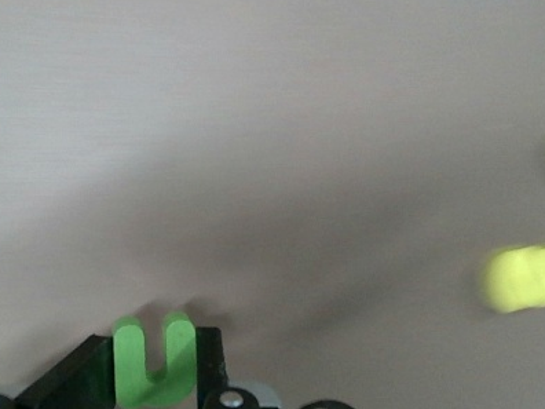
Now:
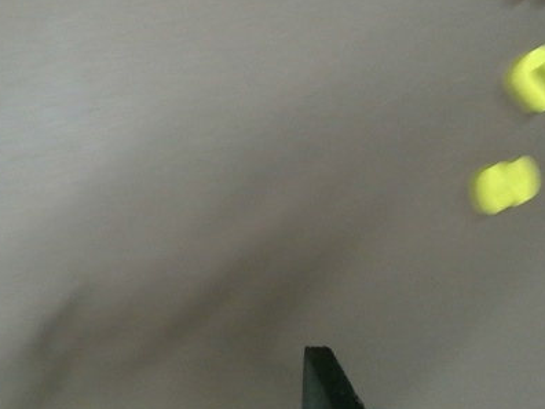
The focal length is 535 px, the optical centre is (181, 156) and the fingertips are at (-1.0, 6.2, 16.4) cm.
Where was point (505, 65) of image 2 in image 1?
out of view
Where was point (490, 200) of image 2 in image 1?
[507, 293]
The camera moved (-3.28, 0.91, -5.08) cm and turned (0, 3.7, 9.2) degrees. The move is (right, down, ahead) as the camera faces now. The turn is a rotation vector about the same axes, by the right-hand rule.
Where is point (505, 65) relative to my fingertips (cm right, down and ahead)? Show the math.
Match in image 1: out of view, so can't triangulate
Depth ≈ 23.7 cm
Right of the camera ≈ 14.5 cm
Down from the camera ≈ -4.1 cm
Offset = (right, down, depth) - fingertips = (14.5, -4.1, 23.7) - (-1.0, 6.2, 16.4) = (15.5, -10.3, 7.3) cm
Would closing now pinch that exact spot? no
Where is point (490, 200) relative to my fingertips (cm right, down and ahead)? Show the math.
Match in image 1: (507, 293)
Lens distortion: small
Without the rotation = (507, 293) rotated by (0, -3.7, -9.2) degrees = (478, 239)
Shift in y = 239 - 200 = 39 px
Pixels from centre = 239 - 156 = 83 px
Depth = (focal length * move down - pixels from centre * move ahead) / shift = (535 * 0.91 - 83 * (-5.08)) / 39 = (486.85 - (-421.64)) / 39 = 908.49 / 39 = 23.3 cm
Right of the camera = (x - centre x) * depth / focal length = (490 - 181) * 23.3 / 535 = 13.5 cm
Down from the camera = (y - centre y) * depth / focal length = (200 - 156) * 23.3 / 535 = 1.9 cm
Offset = (right, down, depth) - fingertips = (13.5, 1.9, 23.3) - (-1.0, 6.2, 16.4) = (14.5, -4.3, 6.9) cm
Would closing now pinch that exact spot? no
